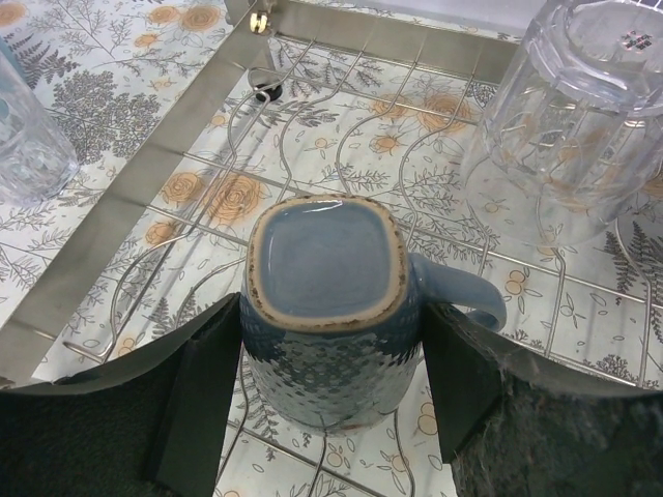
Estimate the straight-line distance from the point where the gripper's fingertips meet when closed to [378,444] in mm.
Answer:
105

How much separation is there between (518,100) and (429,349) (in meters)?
0.107

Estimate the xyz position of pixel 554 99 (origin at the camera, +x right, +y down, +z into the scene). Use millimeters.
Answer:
(80, -56, 145)

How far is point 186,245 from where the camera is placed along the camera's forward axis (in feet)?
0.902

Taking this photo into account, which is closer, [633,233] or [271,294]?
[271,294]

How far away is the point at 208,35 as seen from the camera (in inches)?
14.83

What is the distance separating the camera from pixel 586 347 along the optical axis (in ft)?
0.738

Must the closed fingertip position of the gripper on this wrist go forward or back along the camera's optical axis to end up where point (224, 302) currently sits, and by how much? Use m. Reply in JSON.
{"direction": "back", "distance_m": 0.018}

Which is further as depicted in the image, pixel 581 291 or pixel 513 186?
pixel 581 291

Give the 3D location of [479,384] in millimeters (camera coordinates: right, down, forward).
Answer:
(31, 28, 87)

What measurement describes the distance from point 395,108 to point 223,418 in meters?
0.270

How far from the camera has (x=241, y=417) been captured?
22.2 centimetres

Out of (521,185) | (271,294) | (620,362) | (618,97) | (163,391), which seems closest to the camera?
(163,391)

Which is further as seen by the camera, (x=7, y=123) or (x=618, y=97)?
(x=7, y=123)

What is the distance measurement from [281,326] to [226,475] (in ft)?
0.509

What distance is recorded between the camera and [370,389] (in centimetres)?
12.0

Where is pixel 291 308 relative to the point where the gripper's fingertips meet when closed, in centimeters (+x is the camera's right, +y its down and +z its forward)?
(-1.0, -0.5, -5.0)

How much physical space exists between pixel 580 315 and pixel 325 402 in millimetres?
184

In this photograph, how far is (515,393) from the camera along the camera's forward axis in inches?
2.75

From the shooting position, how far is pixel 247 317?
0.109 m

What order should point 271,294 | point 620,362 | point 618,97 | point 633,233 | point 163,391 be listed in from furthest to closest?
1. point 633,233
2. point 620,362
3. point 618,97
4. point 271,294
5. point 163,391

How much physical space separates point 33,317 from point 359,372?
16.5cm

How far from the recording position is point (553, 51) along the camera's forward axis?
141 mm

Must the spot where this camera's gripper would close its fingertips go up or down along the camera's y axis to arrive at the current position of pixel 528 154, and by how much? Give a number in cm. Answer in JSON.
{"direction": "up", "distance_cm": 6.0}

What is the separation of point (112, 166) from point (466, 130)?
273 millimetres

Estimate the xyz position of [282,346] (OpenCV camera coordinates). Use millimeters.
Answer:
(-13, 24, 102)

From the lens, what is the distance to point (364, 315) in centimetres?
9.8
